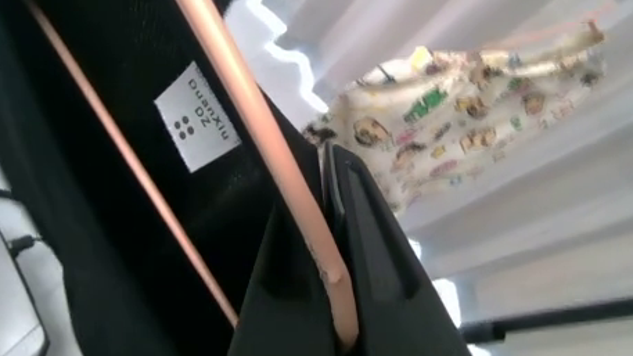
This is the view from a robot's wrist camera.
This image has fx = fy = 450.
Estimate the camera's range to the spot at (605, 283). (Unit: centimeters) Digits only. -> 111.3
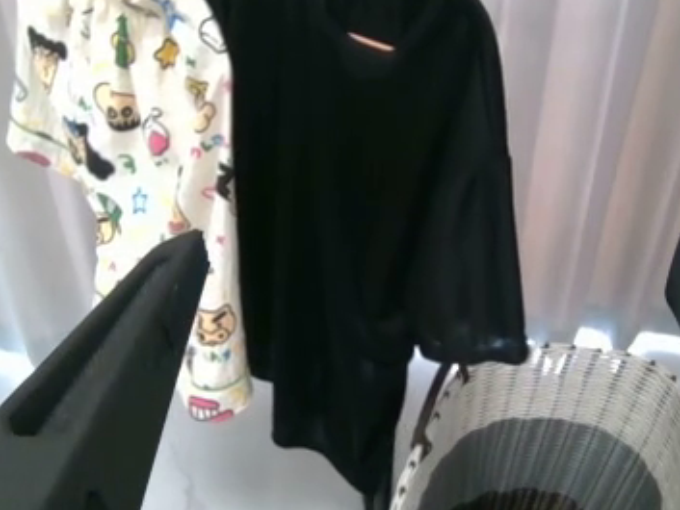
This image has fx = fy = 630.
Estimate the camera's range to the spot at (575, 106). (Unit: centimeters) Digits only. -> 125.3
